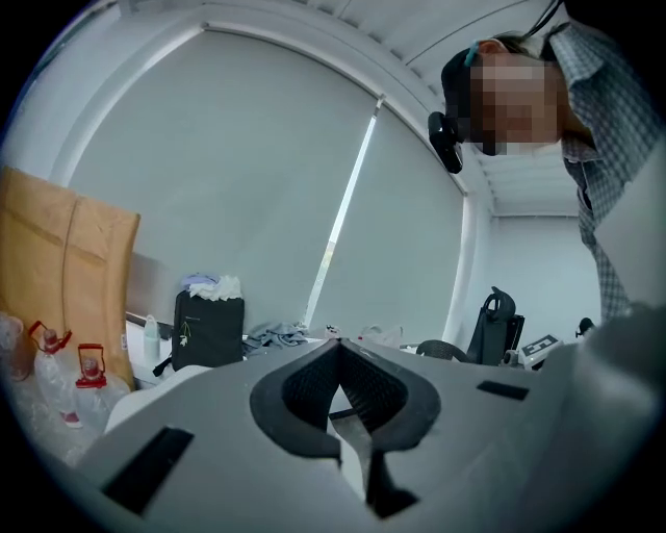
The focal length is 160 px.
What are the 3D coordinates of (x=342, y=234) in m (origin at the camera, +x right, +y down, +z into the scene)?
(0.045, -0.191, 1.002)

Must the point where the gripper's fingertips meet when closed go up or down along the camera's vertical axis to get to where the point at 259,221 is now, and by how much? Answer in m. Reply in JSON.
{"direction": "up", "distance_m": 0.278}

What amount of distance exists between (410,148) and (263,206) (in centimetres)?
141.4

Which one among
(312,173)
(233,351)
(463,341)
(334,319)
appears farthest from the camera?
(463,341)

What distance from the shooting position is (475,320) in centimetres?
154.0

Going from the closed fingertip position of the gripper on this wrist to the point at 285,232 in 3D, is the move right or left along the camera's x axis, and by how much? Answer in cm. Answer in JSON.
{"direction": "left", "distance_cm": 28.4}

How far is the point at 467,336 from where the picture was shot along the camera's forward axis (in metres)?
1.568

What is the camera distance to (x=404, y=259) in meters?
1.272

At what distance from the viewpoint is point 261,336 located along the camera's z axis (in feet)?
2.446

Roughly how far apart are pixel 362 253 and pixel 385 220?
0.326 metres

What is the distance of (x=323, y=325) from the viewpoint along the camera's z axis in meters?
1.025

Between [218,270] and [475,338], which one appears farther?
[475,338]

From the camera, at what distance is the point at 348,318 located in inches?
43.06

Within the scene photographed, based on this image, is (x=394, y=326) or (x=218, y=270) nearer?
(x=218, y=270)

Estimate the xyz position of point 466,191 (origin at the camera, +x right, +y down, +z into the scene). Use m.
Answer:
(1.826, -1.027, 1.704)

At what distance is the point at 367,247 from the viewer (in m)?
1.096

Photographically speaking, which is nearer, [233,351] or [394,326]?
[233,351]

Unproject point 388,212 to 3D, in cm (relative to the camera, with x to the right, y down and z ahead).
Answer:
(40.5, -39.7, 114.5)

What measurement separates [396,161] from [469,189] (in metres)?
1.484

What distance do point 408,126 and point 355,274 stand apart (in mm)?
1525

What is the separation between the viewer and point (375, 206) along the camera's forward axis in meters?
1.083

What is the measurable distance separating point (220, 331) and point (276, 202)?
0.697m

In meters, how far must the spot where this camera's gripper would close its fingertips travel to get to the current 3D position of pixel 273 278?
0.801

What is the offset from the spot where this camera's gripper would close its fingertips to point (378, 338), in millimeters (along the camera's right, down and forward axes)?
(295, 482, 935)

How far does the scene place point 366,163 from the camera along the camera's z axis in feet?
3.325

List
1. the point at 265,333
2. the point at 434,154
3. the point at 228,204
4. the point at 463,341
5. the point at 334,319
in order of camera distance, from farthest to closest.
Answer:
1. the point at 463,341
2. the point at 434,154
3. the point at 334,319
4. the point at 265,333
5. the point at 228,204

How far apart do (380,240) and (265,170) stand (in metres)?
0.880
